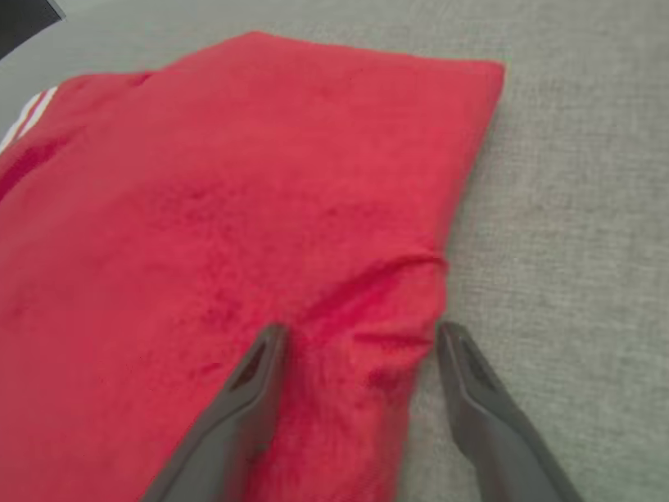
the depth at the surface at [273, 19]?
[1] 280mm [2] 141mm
1
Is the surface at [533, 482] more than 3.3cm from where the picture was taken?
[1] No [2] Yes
2
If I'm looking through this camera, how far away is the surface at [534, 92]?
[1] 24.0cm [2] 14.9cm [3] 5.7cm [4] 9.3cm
2
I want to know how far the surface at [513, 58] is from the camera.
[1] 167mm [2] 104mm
1
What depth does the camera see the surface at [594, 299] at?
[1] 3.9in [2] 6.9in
1
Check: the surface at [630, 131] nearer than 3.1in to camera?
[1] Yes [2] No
2
